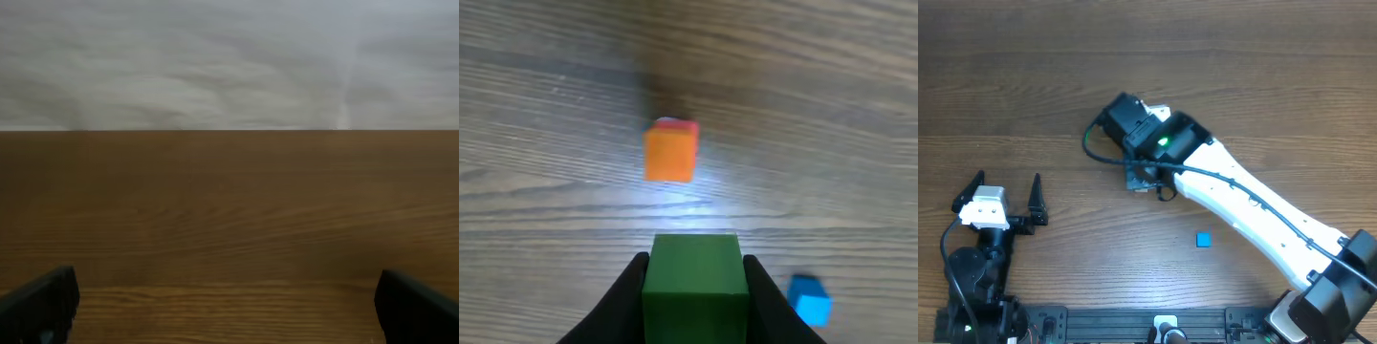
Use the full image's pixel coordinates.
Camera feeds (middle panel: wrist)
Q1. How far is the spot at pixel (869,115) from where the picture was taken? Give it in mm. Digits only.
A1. 235

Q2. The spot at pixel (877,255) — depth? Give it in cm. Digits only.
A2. 26.0

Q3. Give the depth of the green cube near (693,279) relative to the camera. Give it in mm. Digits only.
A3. 81

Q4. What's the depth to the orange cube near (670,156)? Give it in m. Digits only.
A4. 0.192

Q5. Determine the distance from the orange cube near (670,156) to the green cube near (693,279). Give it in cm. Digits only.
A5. 11.8

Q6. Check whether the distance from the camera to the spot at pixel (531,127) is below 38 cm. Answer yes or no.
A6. Yes

